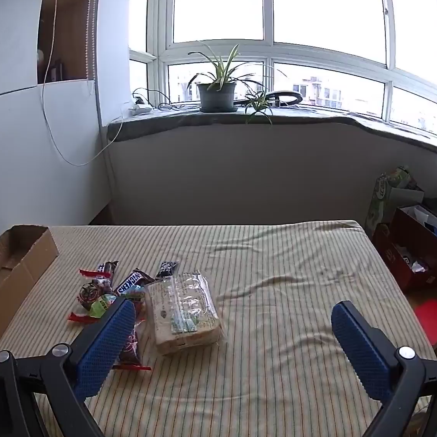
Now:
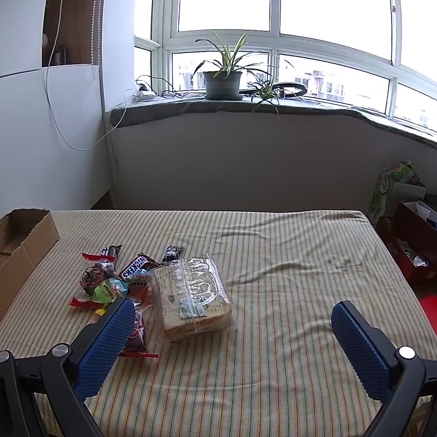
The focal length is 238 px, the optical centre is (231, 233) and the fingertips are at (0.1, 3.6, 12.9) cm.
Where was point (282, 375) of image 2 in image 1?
[271, 387]
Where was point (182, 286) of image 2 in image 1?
[173, 301]
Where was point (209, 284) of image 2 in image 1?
[198, 300]
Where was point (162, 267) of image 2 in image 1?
[155, 283]
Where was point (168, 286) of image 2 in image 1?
[160, 301]
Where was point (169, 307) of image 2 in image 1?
[161, 322]
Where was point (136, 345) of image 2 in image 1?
[130, 358]
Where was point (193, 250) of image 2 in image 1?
[186, 265]
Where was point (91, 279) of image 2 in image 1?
[88, 294]
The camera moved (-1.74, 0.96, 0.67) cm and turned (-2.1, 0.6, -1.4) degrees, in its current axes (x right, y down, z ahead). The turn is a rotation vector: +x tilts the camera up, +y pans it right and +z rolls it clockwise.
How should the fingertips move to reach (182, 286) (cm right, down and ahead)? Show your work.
Same point in image 1: (173, 301)
Lens distortion: too large to triangulate
Depth ≈ 27.4 cm
Right of the camera ≈ -5.8 cm
Down from the camera ≈ 6.2 cm
From the fingertips = (right, down, depth) - fingertips = (-5.8, 6.2, 27.4) - (0.1, 3.6, 12.9) = (-5.9, 2.6, 14.5) cm
Between the fingers? no
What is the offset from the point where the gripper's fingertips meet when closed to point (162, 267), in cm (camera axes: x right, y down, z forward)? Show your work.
Same point in image 1: (155, 283)
Lens distortion: too large to triangulate
Depth ≈ 30.9 cm
Right of the camera ≈ -9.3 cm
Down from the camera ≈ 4.5 cm
From the fingertips = (right, down, depth) - fingertips = (-9.3, 4.5, 30.9) - (0.1, 3.6, 12.9) = (-9.4, 0.9, 18.0) cm
Between the fingers? no
